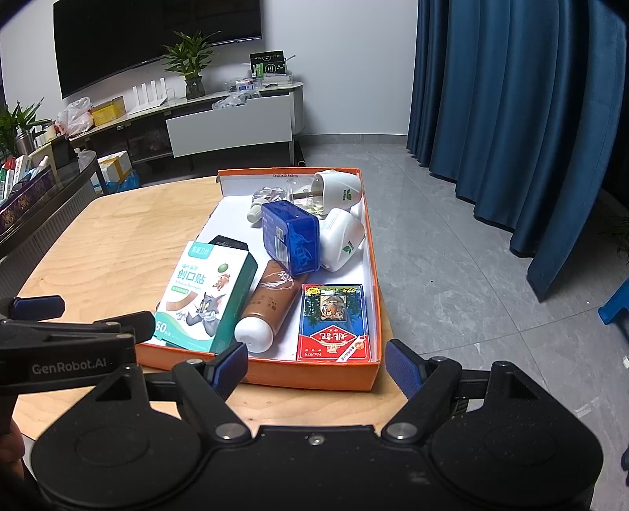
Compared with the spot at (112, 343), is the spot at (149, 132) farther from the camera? yes
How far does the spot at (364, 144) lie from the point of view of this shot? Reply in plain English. Looks like 68.8 inches.
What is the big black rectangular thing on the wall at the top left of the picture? A television screen
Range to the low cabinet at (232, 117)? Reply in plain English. Close to 45.8 inches.
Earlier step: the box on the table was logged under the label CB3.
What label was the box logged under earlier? The box was logged under the label CB3.
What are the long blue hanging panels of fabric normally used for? Covering a window
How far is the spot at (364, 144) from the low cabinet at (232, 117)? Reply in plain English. It's about 36.1 inches.
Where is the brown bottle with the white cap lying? It is lying in the orange-rimmed box on the wooden table.
